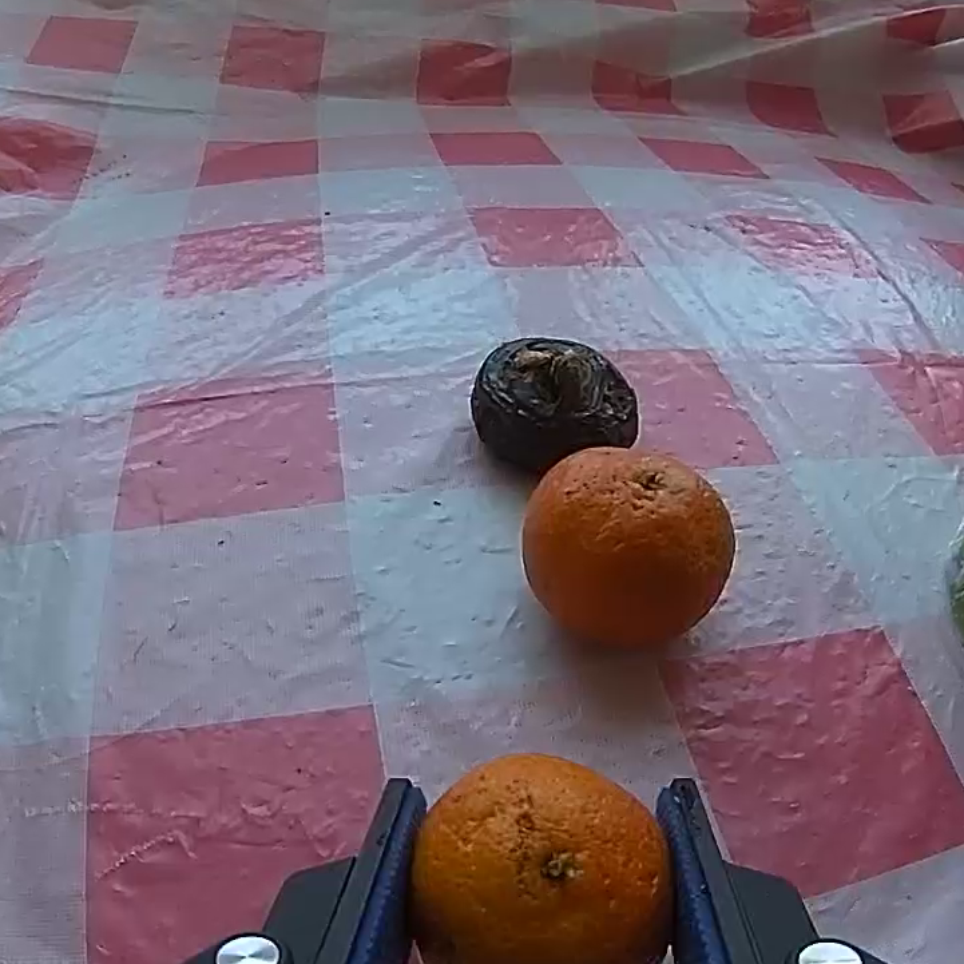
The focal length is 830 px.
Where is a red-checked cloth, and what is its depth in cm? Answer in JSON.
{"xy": [2, 527], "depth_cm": 17.1}
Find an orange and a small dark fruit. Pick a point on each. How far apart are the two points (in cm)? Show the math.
Orange: pixel (543, 883), depth: about 9.3 cm
Small dark fruit: pixel (551, 400), depth: about 18.8 cm
Gap across the image: about 8.0 cm
Depth gap = 18.8 - 9.3 = 9.5 cm
Distance = sqrt(gap across the image^2 + depth gap^2) = sqrt(8.0^2 + 9.5^2) = 12.4 cm
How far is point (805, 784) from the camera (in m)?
0.15
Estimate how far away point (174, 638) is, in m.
0.16
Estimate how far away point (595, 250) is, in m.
0.29
